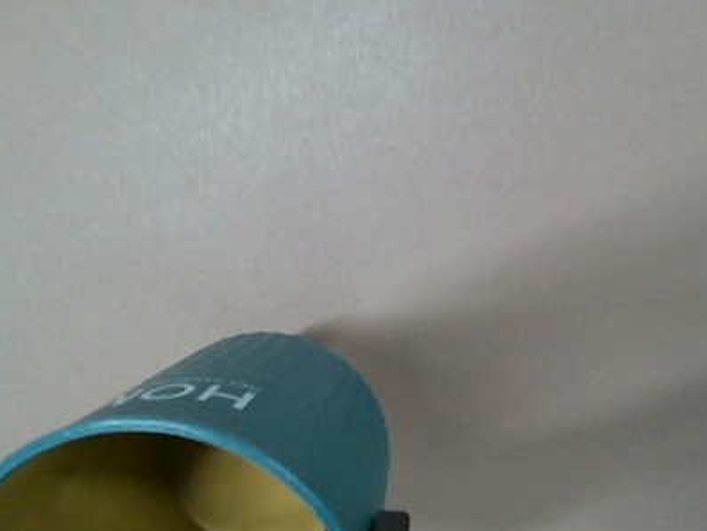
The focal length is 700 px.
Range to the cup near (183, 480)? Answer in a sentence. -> The depth is 22.8 cm.
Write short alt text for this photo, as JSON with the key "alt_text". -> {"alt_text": "A teal cup with a yellow inside and white lettering, against a plain pale surface with a shadow"}
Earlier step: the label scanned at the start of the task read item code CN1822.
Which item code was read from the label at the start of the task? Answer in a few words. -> Item code CN1822
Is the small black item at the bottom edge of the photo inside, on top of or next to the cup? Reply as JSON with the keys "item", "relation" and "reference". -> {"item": "small black item", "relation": "next to", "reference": "cup"}
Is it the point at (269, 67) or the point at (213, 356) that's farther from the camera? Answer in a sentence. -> It's the point at (269, 67).
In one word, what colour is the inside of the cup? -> Yellow
